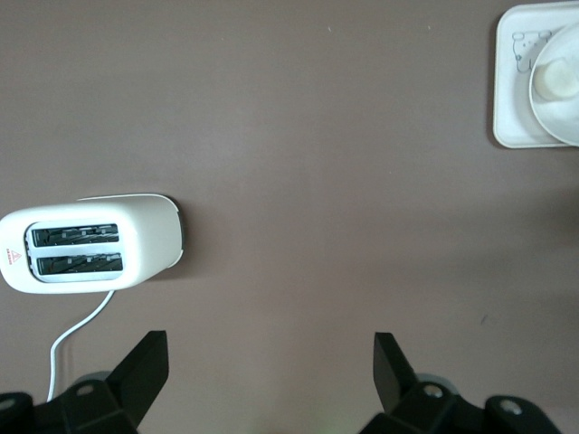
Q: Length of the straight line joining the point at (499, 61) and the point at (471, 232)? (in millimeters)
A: 286 mm
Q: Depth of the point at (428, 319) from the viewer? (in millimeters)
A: 634 mm
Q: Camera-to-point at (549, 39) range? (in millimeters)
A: 556 mm
